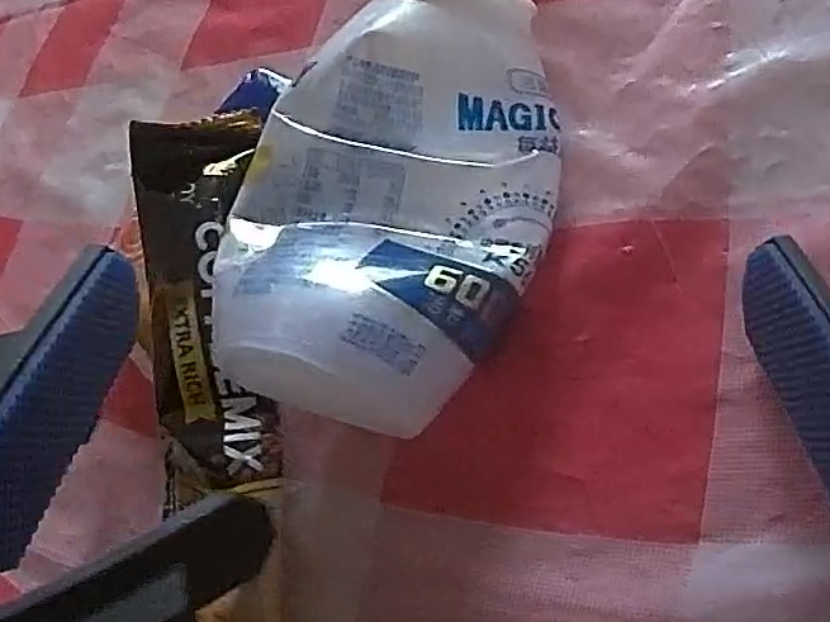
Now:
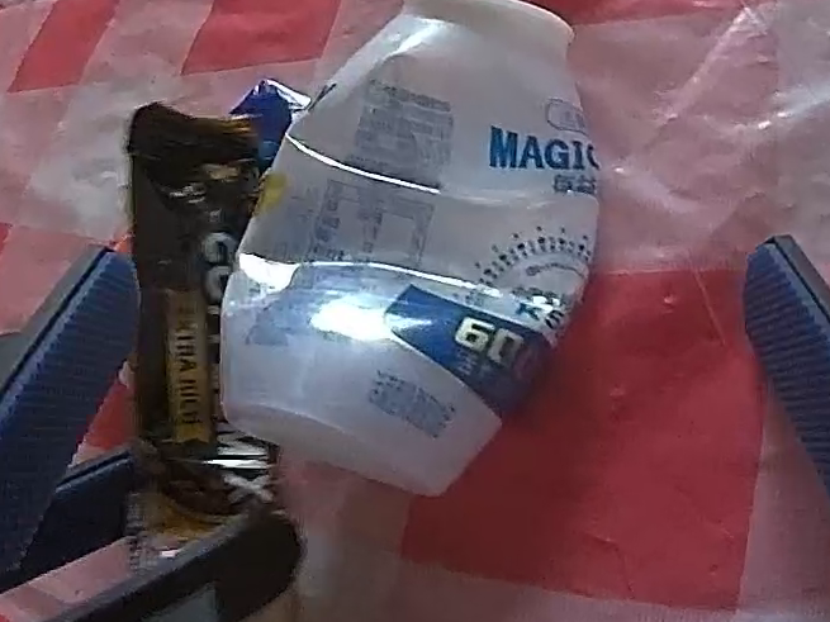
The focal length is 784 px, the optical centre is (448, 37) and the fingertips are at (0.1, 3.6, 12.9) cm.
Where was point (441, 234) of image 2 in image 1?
[413, 193]
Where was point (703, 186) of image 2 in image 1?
[659, 143]
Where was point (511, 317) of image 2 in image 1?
[478, 264]
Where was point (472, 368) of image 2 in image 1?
[441, 310]
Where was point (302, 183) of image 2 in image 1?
[286, 152]
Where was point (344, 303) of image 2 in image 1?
[323, 256]
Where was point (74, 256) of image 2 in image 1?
[76, 254]
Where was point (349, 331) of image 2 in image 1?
[327, 280]
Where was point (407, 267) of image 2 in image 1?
[382, 224]
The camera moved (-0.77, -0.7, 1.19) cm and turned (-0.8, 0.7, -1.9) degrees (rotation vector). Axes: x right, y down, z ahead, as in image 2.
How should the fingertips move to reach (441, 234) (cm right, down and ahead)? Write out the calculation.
Match in image 1: (413, 193)
Lens distortion: small
Corrected for the turn = (413, 193) rotated by (0.8, -0.7, 1.9) degrees = (399, 180)
Disparity in y = 180 − 234 = -54 px
Pixels from centre = 180 − 37 = 143 px
Depth = (focal length × move down − pixels from centre × move ahead) ÷ disparity = (784 × (-0.7) − 143 × 1.19) ÷ (-54) = (-548.8 − 170.17) ÷ (-54) = -718.97 ÷ (-54) = 13.3 cm
Right of the camera = (x − centre x) × depth ÷ focal length = (441 − 448) × 13.3 ÷ 784 = -0.1 cm
Down from the camera = (y − centre y) × depth ÷ focal length = (234 − 37) × 13.3 ÷ 784 = 3.3 cm
From the fingertips = (right, down, depth) − fingertips = (-0.1, 3.3, 13.3) − (0.1, 3.6, 12.9) = (-0.2, -0.3, 0.4) cm
Between the fingers? yes
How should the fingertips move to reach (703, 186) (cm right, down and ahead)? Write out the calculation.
Match in image 1: (659, 143)
Lens distortion: too large to triangulate
Depth ≈ 13.2 cm
Right of the camera ≈ 4.5 cm
Down from the camera ≈ 2.7 cm
From the fingertips = (right, down, depth) − fingertips = (4.5, 2.7, 13.2) − (0.1, 3.6, 12.9) = (4.4, -0.9, 0.3) cm
Between the fingers? maybe
